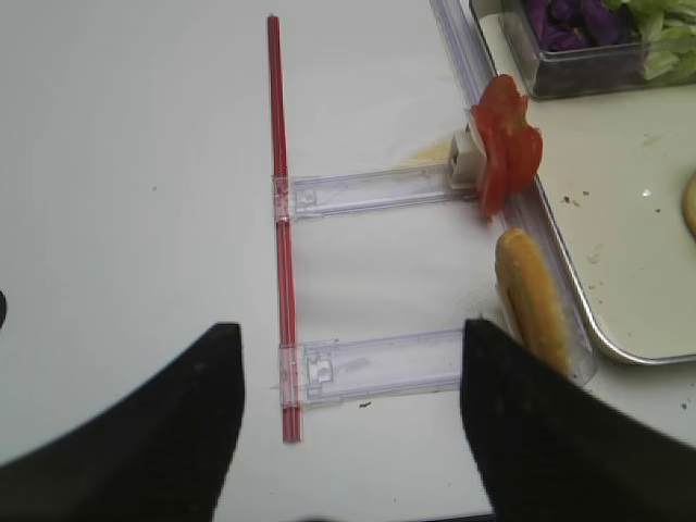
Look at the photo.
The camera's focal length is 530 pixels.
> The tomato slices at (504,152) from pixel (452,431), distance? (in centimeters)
18.1 cm
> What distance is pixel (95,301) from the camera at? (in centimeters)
36.9 cm
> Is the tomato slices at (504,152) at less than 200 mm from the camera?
No
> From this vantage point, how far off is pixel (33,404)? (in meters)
0.333 m
